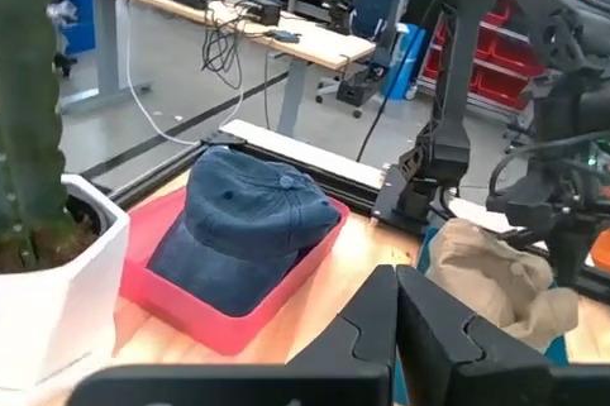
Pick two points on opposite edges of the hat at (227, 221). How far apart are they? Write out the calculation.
Actual size ≈ 14.0 cm
Edge pixels: (186, 197), (295, 262)
Size in pixels = √((295 − 186)² + (262 − 197)²) = 127 px
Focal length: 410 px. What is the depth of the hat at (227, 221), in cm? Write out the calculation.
Depth = focal length × actual size / size in pixels = 410 × 14.0 / 127 = 45.2 cm
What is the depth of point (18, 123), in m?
0.23
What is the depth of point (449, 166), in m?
0.61
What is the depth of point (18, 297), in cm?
26.1
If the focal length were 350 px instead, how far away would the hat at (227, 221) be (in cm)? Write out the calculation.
Depth = focal length × actual size / size in pixels = 350 × 14.0 / 127 = 38.6 cm
